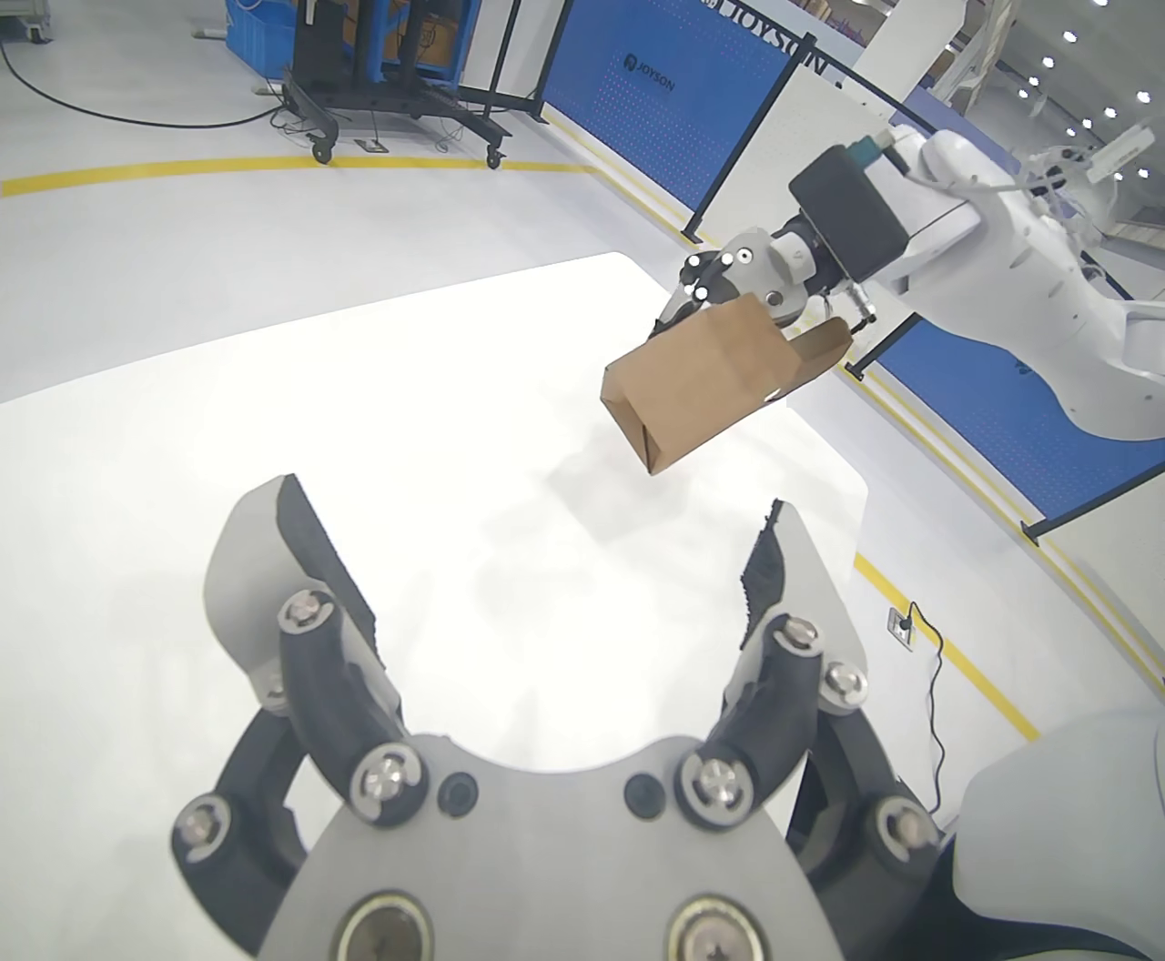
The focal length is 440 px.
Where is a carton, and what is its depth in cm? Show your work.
Location: (712, 382)
Endpoints: (694, 312), (754, 412)
Span in pixels = sqrt((754 - 694)^2 + (412 - 312)^2) = 117 px
Actual span ≈ 8.0 cm
Depth = focal length * actual span / span in pixels = 440 * 8.0 / 117 = 30.1 cm
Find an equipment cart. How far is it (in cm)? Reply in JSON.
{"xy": [381, 81], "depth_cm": 198.3}
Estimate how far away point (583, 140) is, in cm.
304.3
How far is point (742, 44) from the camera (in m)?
2.27
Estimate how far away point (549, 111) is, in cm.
307.3
